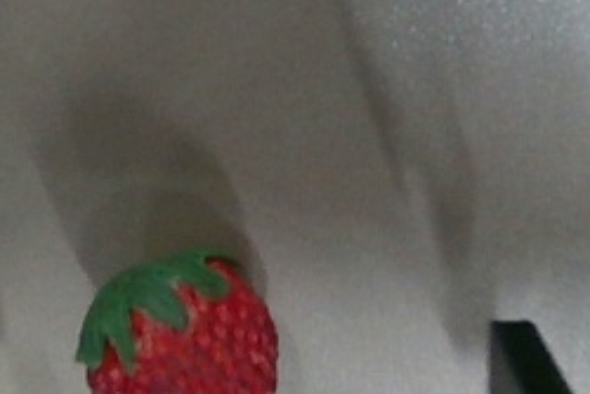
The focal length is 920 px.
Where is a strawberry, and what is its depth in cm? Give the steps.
Position in the image: (180, 336)
Opposite edges: (81, 362), (274, 381)
Span in the image = sqrt((274 - 81)**2 + (381 - 362)**2) = 194 px
Actual span ~ 3.0 cm
Depth = focal length * actual span / span in the image = 920 * 3.0 / 194 = 14.2 cm
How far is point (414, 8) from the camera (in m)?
0.141
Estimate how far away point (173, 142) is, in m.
0.149
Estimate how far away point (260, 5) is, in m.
0.142
